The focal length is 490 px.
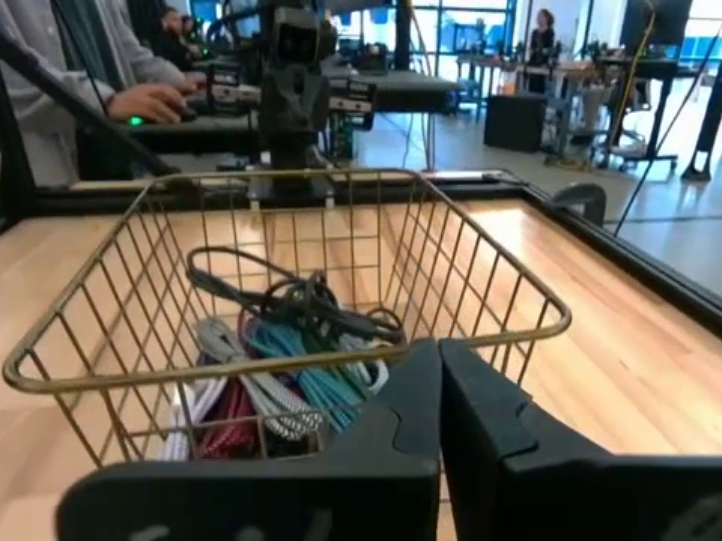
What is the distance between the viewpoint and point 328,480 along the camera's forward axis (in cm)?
3.5

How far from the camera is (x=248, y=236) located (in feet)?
2.06

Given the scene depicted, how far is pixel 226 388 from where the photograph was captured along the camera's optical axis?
307 mm

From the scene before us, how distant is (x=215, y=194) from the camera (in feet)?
2.40

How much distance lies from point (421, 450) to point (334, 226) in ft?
2.01

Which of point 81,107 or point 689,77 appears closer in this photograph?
point 81,107

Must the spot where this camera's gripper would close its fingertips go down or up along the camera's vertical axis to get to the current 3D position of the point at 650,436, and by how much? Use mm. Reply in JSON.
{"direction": "down", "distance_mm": 90}

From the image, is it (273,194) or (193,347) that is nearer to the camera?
(193,347)

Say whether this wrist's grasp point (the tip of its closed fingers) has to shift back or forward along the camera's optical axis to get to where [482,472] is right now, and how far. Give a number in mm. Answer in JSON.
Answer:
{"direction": "back", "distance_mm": 38}

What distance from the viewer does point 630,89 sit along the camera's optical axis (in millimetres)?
4258

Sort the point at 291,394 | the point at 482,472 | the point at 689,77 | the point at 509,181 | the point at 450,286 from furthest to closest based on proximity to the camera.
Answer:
1. the point at 689,77
2. the point at 509,181
3. the point at 450,286
4. the point at 291,394
5. the point at 482,472

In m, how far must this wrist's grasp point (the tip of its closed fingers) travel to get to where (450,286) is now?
0.40

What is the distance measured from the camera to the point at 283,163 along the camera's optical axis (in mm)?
714

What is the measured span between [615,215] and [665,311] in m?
3.30

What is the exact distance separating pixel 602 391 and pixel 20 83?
3.390 ft

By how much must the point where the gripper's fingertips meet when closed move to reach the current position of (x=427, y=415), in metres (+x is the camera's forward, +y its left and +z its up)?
(-0.038, 0.008, -0.001)

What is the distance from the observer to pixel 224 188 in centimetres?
75.6

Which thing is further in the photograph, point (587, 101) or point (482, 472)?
point (587, 101)

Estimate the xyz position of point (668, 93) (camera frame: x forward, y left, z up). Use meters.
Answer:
(4.241, -2.781, 1.599)

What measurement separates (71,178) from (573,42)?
209.48 inches

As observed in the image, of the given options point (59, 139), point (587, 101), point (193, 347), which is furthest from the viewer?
point (587, 101)

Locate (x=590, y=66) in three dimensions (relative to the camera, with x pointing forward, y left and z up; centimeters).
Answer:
(455.0, -219.8, 195.2)

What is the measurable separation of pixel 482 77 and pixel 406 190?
17.150 feet

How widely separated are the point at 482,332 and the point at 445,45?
5.51 metres

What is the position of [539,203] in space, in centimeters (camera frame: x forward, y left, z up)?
(72.2, -26.9, 10.1)

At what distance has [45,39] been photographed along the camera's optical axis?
3.311 feet

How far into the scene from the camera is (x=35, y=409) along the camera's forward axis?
1.131 ft
